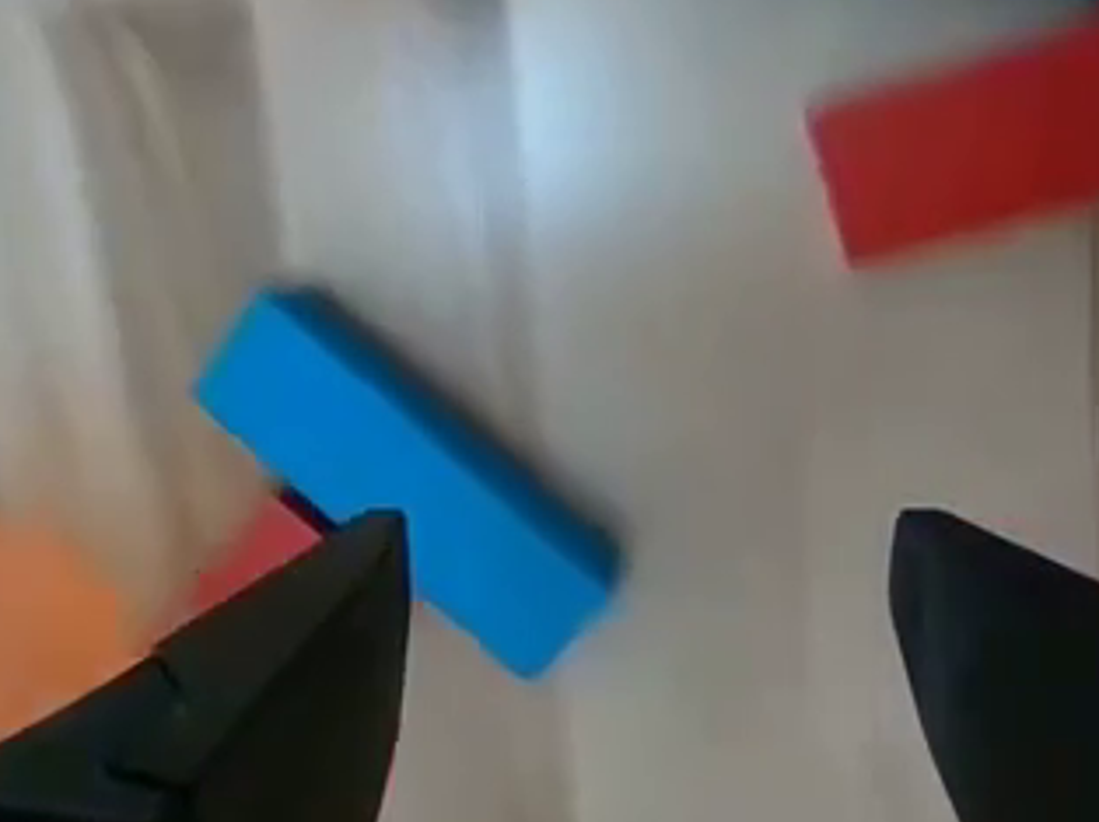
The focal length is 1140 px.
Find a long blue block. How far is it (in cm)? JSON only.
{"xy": [306, 386], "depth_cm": 18.3}
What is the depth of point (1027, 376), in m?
0.18
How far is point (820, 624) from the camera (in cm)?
19.2
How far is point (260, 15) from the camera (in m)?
0.19
